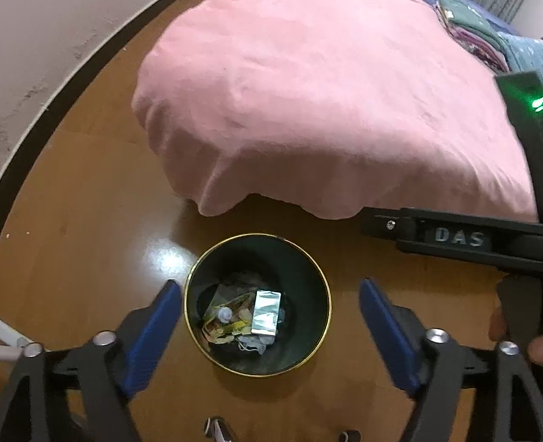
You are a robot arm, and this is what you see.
What is the distance between the camera and pixel [451, 326], in cm? A rough figure will do.
73
Please report the distance between the lens and pixel [404, 340]. (in cm) A rough figure will do.
8
Pixel [181, 441] to pixel [451, 326], how far, in cm? A rough figure will do.
86
Please tell me the depth of pixel [196, 176] as seen from the camera. (in cm) A rough figure will do.
45
Along the viewing direction, how far away is pixel [181, 441], in cm? A rough figure will do.
45
Pixel [236, 85] — depth, in cm? A rough figure will do.
36
Find the depth of pixel [409, 67]. (in cm) A rough figure will do.
58
